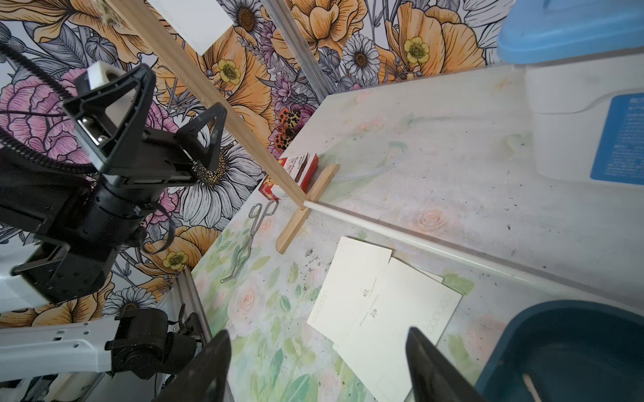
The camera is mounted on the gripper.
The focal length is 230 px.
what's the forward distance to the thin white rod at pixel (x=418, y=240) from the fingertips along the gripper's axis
About 188 mm.

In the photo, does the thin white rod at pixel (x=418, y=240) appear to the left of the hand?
No.

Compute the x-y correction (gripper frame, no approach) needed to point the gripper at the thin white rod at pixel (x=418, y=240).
Right: 133 mm, down: 79 mm.

